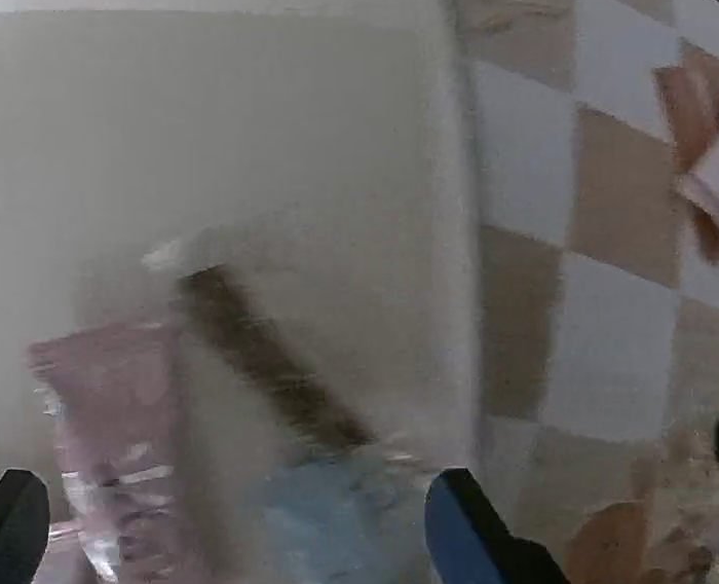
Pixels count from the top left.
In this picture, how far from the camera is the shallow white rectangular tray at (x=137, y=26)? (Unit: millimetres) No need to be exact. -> 189 millimeters
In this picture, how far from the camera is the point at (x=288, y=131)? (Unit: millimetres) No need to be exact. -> 198 millimeters
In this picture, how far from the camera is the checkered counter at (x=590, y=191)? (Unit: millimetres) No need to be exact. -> 238 millimeters
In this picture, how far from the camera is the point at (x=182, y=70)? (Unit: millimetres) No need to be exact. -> 191 millimeters
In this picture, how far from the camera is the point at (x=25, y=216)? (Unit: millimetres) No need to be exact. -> 171 millimeters
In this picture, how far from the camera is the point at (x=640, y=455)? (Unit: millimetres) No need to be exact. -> 230 millimeters
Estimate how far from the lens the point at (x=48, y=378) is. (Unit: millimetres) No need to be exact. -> 160 millimeters
